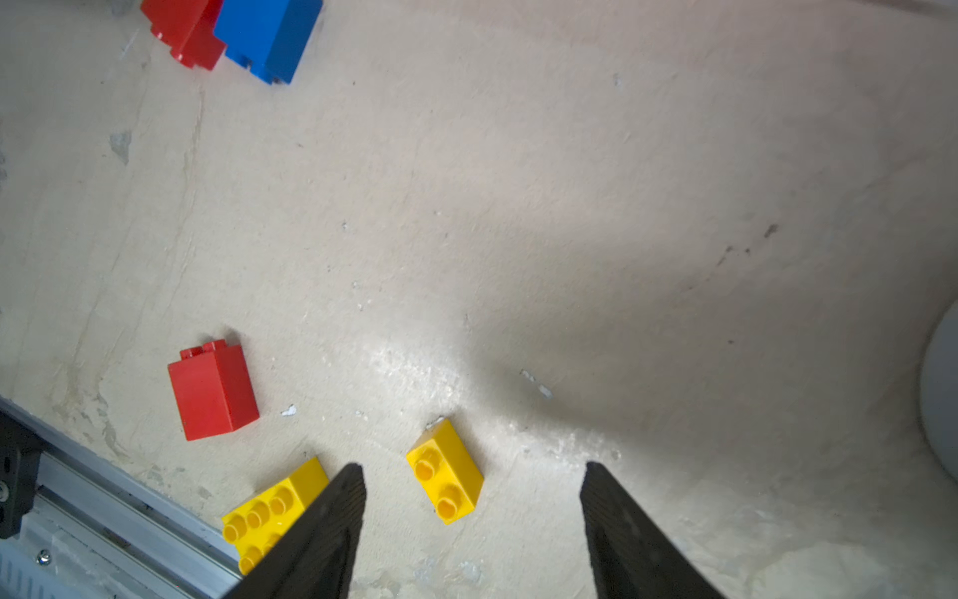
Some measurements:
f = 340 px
The remaining forward travel before the fingers are even with the small yellow brick at x=445, y=477 is 31mm.
The left/right gap between the gripper fingers and the small yellow brick at x=445, y=477 measures 10mm to the left.
